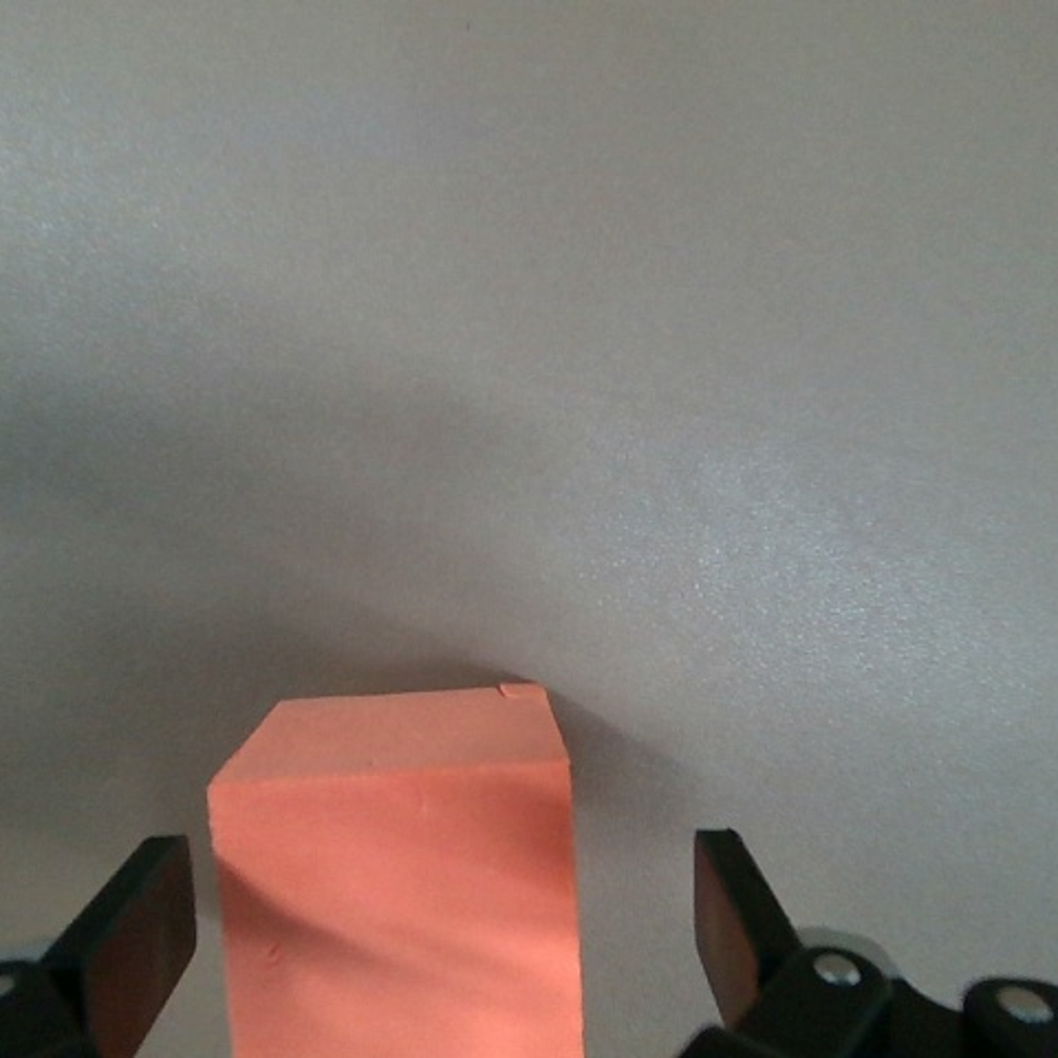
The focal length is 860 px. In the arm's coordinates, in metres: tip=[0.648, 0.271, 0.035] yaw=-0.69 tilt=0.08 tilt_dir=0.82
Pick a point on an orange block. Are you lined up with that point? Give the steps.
Orange block: at (400, 871)
Going straight down, the gripper lands at: (444, 842)
Error right in the picture ≈ -0.007 m
Error up in the picture ≈ 0.002 m
Picture right, in the arm's axes = (cos(yaw), sin(yaw)) = (cos(-0.69), sin(-0.69)) = (0.771, -0.637)
Picture up, in the arm's axes = (-sin(yaw), cos(yaw)) = (0.637, 0.771)
Move = error right × picture right + error up × picture up = -0.007 × (0.771, -0.637) + 0.002 × (0.637, 0.771) = (-0.004, 0.006) m
New position = tip + move = (0.648, 0.271) + (-0.004, 0.006) = (0.644, 0.277) m
Length of the move = √((-0.004)² + 0.006²) = 0.007 m
Lined up (within 0.02 m)? 0.007 < 0.02, so yes
